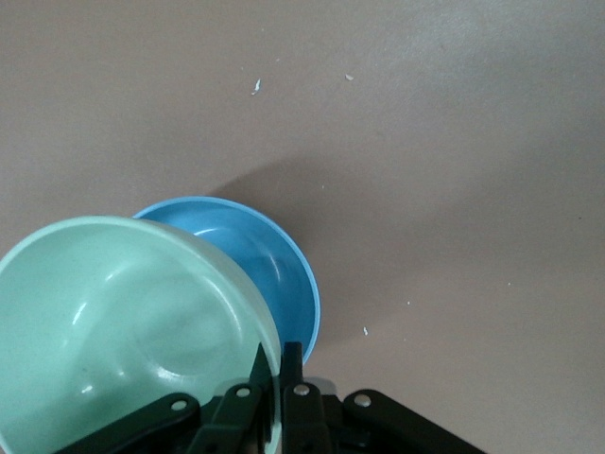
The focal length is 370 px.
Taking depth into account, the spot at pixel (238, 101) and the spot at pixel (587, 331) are 0.290 m apart.
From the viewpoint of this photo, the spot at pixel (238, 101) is 0.234 m away.
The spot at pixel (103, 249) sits 0.165 m from the camera.
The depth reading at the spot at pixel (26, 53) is 0.233 m.
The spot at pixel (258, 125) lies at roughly 0.236 m from the camera.
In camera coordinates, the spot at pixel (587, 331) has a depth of 0.259 m.
